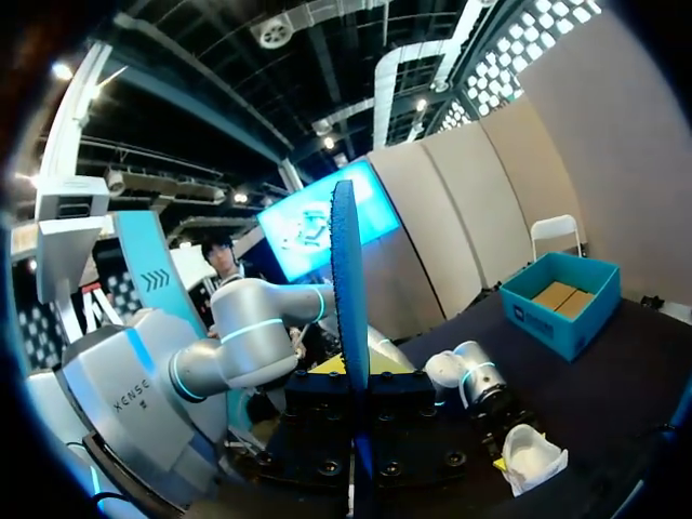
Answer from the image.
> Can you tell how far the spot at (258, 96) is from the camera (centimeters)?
298.3 centimeters
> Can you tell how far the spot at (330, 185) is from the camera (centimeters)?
177.3 centimeters
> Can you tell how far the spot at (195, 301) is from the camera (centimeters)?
216.1 centimeters
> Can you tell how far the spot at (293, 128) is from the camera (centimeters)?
437.0 centimeters
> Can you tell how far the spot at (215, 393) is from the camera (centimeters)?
32.1 centimeters
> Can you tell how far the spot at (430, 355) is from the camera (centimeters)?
80.1 centimeters
